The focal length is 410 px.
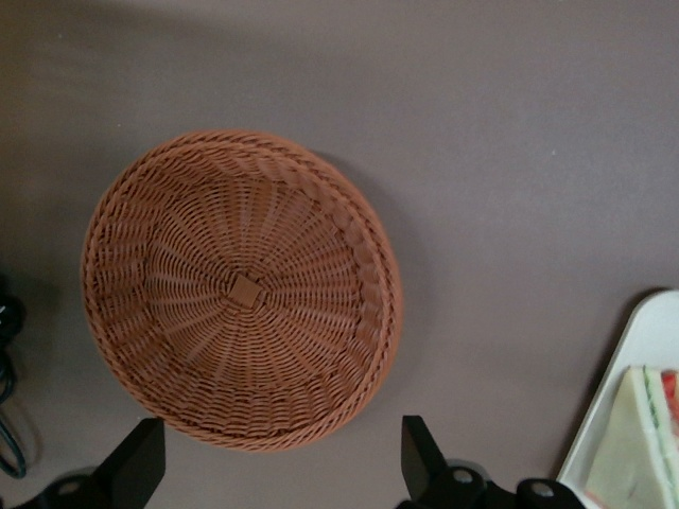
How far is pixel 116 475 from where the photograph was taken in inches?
4.06

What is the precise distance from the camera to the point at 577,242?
36.7 centimetres

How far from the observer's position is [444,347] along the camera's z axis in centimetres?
40.2

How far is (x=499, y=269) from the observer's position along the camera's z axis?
14.99 inches

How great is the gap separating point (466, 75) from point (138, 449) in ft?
1.171

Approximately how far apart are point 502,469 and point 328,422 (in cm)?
19.6

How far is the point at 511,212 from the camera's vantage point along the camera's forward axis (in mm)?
369

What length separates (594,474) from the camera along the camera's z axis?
1.291 ft

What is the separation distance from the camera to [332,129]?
14.70 inches

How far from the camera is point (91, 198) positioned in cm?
41.7

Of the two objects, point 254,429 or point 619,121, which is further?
point 254,429

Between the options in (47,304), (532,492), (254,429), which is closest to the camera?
(532,492)

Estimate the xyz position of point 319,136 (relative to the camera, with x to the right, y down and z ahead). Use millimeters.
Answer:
(-21, -113, 376)

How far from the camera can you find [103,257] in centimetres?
37.6

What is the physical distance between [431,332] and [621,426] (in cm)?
18.9

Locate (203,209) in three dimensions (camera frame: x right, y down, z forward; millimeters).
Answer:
(-131, -48, 387)

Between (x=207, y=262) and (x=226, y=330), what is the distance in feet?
0.232

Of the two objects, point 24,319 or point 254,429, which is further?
point 24,319

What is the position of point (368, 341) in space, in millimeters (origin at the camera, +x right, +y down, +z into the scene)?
(24, 74, 370)

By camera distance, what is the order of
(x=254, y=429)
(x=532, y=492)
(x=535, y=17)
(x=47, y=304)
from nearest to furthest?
(x=532, y=492)
(x=535, y=17)
(x=254, y=429)
(x=47, y=304)

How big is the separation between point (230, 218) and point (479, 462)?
1.151 ft

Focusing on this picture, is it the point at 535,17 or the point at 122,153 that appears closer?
the point at 535,17

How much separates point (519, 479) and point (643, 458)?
117 millimetres
